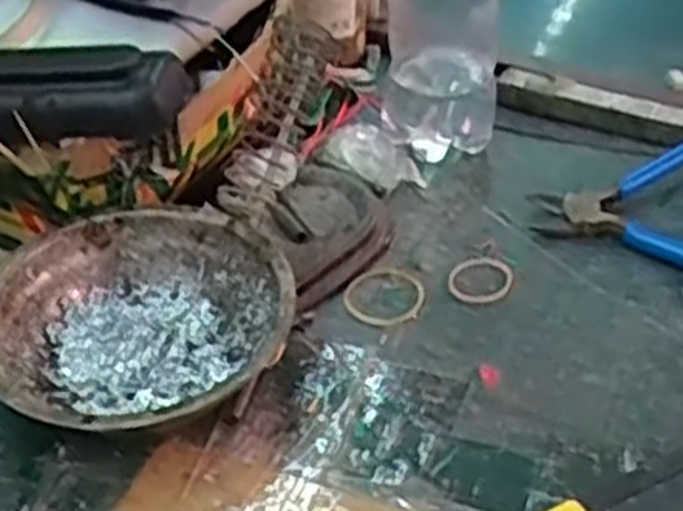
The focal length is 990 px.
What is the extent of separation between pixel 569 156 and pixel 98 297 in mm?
271

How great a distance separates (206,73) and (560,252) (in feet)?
0.68

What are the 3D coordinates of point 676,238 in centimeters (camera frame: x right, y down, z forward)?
(16.5, -0.8, 49.0)

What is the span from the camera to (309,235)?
1.586 ft

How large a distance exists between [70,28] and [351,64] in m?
0.19

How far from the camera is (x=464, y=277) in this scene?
47.4cm

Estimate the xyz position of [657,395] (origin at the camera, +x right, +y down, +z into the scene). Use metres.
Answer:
(0.133, 0.059, 0.414)

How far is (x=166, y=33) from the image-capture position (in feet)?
1.71

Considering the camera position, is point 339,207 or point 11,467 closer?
point 11,467

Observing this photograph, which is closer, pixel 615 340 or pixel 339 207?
pixel 615 340

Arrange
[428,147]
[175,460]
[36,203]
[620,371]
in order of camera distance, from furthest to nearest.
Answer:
[428,147] > [36,203] > [620,371] > [175,460]

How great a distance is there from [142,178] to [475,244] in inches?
6.53

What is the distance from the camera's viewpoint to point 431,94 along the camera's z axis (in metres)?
0.54

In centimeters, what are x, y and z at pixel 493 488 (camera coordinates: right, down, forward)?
(5.8, 8.9, 37.5)

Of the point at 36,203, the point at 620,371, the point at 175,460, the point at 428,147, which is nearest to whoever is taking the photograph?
the point at 175,460

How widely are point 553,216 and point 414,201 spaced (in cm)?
7.2

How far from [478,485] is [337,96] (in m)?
0.29

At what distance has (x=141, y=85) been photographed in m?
0.44

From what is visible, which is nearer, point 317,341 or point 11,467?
point 11,467

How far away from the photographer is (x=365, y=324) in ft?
1.48

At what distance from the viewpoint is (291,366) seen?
1.416 feet

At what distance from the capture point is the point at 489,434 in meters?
0.40

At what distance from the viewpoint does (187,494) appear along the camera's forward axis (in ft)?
1.22
